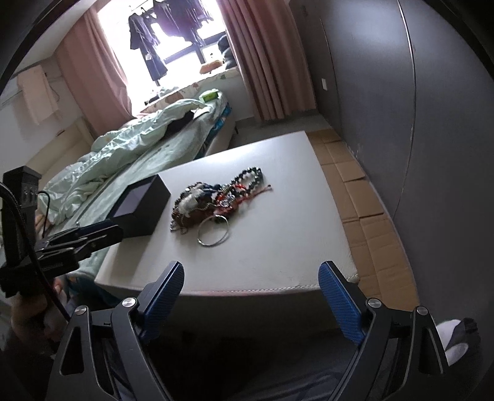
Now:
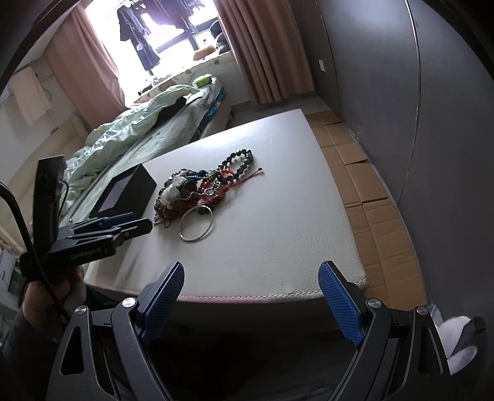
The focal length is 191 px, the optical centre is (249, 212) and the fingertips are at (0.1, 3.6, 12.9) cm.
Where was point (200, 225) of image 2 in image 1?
[217, 232]
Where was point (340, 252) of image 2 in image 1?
[338, 257]
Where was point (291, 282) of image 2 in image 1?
[297, 277]
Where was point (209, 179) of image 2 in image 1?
[224, 193]
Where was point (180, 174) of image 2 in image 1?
[197, 186]
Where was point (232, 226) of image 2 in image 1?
[245, 233]
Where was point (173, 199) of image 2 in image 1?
[191, 208]
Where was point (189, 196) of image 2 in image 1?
[206, 207]
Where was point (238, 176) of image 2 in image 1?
[249, 191]
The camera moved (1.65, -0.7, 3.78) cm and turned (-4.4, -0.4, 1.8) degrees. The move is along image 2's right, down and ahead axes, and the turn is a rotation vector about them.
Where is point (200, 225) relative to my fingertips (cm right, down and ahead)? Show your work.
In image 1: (217, 232)
Lens distortion: small
With the camera's turn undone = (217, 232) rotated by (4.4, 0.4, -1.8) degrees = (219, 218)
Parallax in x = 219 - 200 = 19 px
Pixels from centre = 219 - 249 = -30 px
Depth = (focal length * move right - pixels from centre * move ahead) / parallax = (191 * 1.65 - (-30) * 3.78) / 19 = (315.15 - (-113.4)) / 19 = 428.55 / 19 = 22.6 cm
Right of the camera = (x - centre x) * depth / focal length = (200 - 249) * 22.6 / 191 = -5.8 cm
Down from the camera = (y - centre y) * depth / focal length = (225 - 212) * 22.6 / 191 = 1.5 cm
From the fingertips = (right, down, depth) - fingertips = (-5.8, 1.5, 22.6) - (0.1, 3.6, 12.9) = (-5.9, -2.1, 9.7) cm
Between the fingers? no
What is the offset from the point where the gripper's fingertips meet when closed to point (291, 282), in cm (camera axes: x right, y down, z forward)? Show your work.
In image 1: (297, 277)
Lens distortion: small
With the camera's turn undone = (297, 277) rotated by (4.4, 0.4, -1.8) degrees = (299, 260)
Parallax in y = 260 - 282 = -22 px
Pixels from centre = 260 - 212 = 48 px
Depth = (focal length * move down - pixels from centre * move ahead) / parallax = (191 * (-0.7) - 48 * 3.78) / (-22) = (-133.7 - 181.44) / (-22) = -315.14 / (-22) = 14.3 cm
Right of the camera ~ 3.4 cm
Down from the camera ~ 5.6 cm
From the fingertips = (right, down, depth) - fingertips = (3.4, 5.6, 14.3) - (0.1, 3.6, 12.9) = (3.3, 2.0, 1.4) cm
Between the fingers? no
